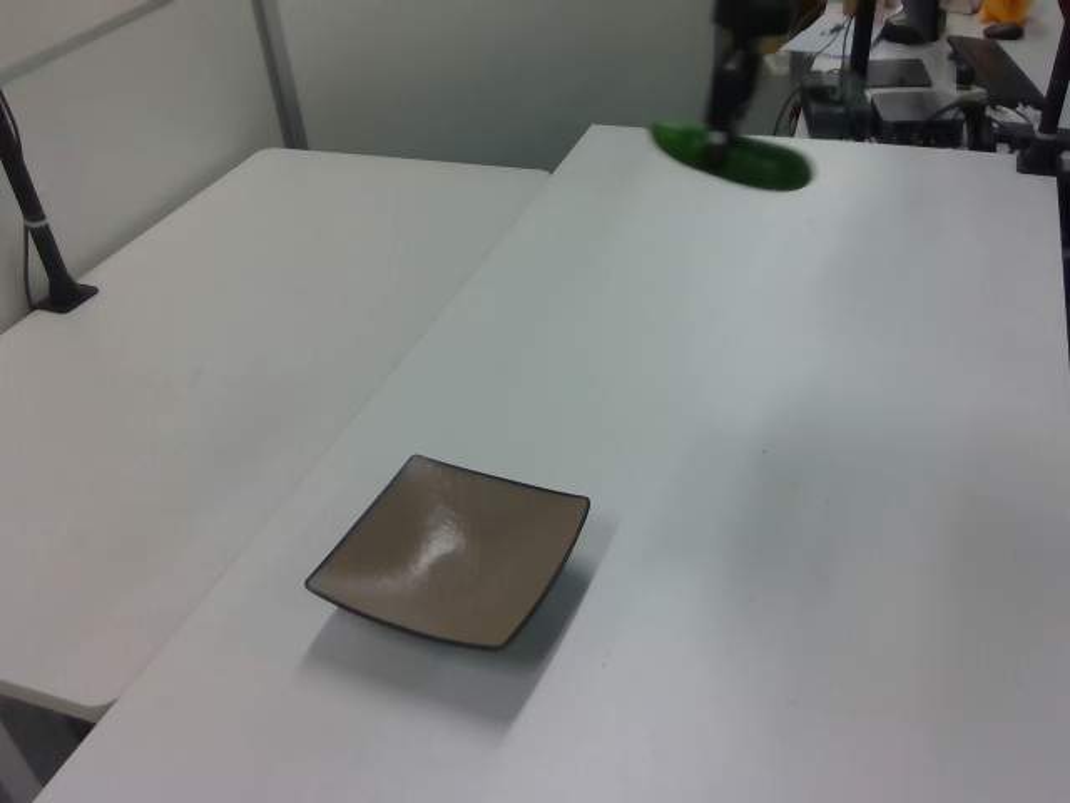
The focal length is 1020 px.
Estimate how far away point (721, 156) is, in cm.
98.7
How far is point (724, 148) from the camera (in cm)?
98.3
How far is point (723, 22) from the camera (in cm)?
93.2
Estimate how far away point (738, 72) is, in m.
0.914
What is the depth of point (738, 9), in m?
0.919
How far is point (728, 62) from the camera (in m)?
0.924
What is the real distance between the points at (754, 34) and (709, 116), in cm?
8.0
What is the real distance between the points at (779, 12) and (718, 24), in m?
0.056
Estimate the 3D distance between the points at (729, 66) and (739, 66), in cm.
1.9
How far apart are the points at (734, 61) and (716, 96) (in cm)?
3.4
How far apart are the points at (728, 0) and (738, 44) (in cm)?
3.9
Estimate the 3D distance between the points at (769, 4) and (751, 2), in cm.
1.6
